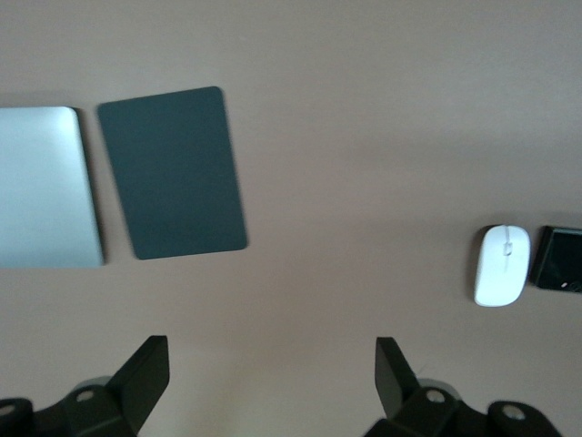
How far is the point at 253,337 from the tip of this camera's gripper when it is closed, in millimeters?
367

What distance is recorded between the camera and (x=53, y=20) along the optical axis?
0.410 metres

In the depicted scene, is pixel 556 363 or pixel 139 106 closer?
pixel 139 106

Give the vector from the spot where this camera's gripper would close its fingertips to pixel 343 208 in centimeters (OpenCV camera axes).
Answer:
(7.4, -8.0, 29.2)

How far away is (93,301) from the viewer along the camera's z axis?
508 millimetres

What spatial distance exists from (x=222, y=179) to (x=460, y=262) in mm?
333

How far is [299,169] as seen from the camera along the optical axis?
1.459 ft

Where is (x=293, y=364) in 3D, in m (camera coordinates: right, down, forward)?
(-0.001, 0.211, 0.522)

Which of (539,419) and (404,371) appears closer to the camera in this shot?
(539,419)

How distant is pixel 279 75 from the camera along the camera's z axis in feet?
1.363

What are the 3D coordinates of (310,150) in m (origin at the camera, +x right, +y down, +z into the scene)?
(0.021, -0.089, 0.438)

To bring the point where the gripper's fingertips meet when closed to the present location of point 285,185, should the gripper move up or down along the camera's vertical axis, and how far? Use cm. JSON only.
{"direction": "up", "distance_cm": 11.0}

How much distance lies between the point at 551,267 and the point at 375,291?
22.8cm

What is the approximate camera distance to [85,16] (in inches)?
16.04

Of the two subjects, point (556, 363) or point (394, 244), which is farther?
point (556, 363)

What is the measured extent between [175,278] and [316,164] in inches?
9.90

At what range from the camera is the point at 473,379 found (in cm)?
51.6

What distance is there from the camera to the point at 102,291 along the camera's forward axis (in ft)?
1.651

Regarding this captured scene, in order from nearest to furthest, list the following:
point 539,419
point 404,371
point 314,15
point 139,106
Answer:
1. point 539,419
2. point 404,371
3. point 314,15
4. point 139,106

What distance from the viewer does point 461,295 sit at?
1.582ft

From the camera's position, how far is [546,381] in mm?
512

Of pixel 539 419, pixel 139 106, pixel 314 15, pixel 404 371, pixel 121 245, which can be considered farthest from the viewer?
pixel 121 245

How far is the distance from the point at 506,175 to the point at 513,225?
68 mm

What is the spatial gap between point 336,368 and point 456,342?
0.575ft

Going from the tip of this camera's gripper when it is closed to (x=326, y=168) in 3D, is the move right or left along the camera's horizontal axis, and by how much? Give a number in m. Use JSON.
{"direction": "right", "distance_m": 0.051}

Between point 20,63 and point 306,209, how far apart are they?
0.392 metres

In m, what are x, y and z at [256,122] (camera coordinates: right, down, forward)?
(-0.045, -0.122, 0.431)
